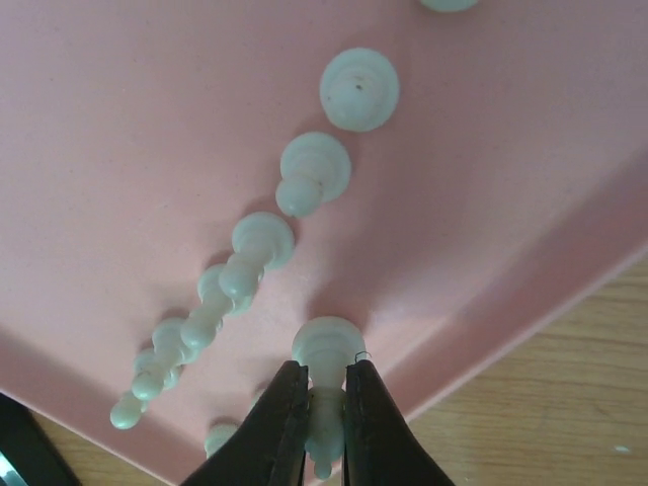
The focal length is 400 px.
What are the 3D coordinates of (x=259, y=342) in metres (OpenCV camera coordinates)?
(-0.020, 0.030, 0.120)

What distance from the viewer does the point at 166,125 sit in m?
0.093

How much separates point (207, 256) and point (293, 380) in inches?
1.81

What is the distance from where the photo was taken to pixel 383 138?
8.6 cm

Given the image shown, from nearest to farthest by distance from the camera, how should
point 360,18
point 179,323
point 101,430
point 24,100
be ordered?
1. point 360,18
2. point 24,100
3. point 179,323
4. point 101,430

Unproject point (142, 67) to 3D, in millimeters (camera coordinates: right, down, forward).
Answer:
(-41, -39, 88)

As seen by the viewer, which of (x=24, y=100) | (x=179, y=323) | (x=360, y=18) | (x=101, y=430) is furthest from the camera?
(x=101, y=430)

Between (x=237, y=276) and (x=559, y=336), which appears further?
(x=559, y=336)

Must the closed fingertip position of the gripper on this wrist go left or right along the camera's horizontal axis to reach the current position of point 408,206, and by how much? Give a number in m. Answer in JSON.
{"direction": "right", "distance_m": 0.018}

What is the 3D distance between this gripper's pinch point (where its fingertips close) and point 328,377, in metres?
0.002

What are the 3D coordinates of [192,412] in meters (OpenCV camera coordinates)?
(-0.048, 0.061, 0.142)

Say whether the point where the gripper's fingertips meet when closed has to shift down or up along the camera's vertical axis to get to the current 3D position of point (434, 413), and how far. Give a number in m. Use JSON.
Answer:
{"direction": "down", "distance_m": 0.021}

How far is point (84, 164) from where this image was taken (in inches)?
4.01

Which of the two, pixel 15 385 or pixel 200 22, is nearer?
pixel 200 22

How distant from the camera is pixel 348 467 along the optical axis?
81mm

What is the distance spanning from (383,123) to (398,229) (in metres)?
0.026

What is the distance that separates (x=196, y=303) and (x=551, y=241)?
0.096m

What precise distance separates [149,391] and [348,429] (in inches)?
2.30

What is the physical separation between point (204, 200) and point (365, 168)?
0.042 metres

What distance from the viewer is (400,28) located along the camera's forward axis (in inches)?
2.99

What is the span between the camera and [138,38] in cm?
8.5

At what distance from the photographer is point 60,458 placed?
178 mm

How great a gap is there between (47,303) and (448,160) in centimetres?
13.1

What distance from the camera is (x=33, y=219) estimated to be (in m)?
0.113

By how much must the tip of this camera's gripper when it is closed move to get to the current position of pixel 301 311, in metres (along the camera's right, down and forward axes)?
(-0.008, -0.014, 0.017)

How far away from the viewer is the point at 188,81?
0.087 metres

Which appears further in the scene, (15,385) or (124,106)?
(15,385)
